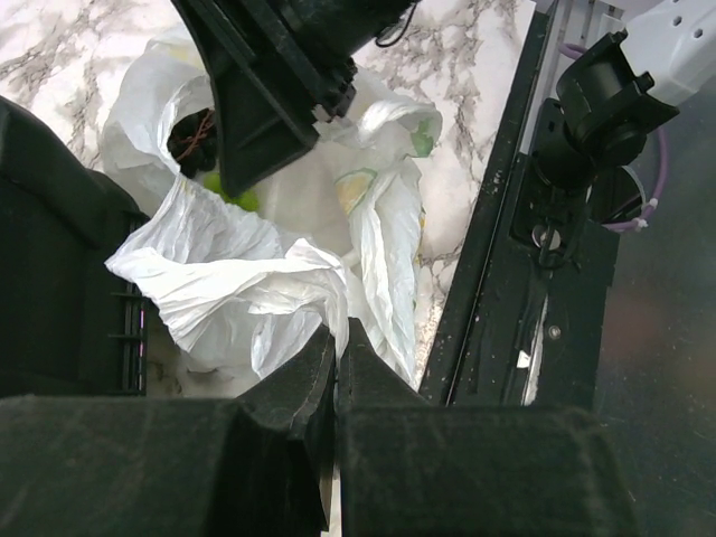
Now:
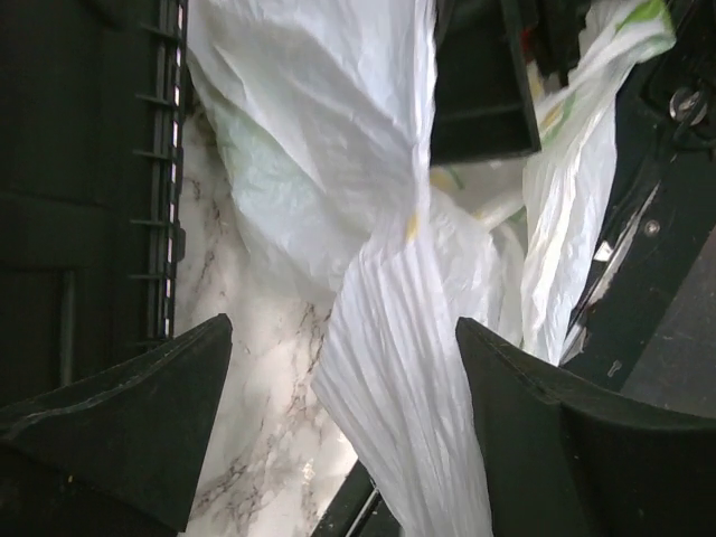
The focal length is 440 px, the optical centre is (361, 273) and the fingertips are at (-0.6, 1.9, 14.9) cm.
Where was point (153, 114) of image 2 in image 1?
[124, 305]
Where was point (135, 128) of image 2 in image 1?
[110, 317]
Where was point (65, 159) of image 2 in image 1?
[58, 344]
